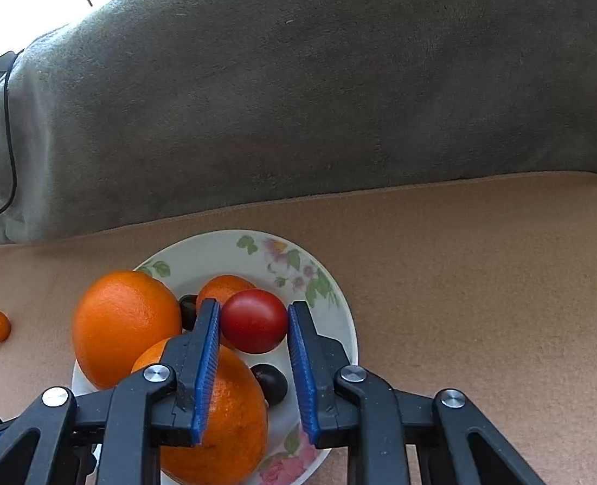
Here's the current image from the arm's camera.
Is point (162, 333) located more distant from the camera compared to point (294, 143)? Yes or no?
no

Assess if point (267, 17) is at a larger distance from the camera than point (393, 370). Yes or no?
no

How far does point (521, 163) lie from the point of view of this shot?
0.19m

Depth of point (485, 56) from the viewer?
0.14m

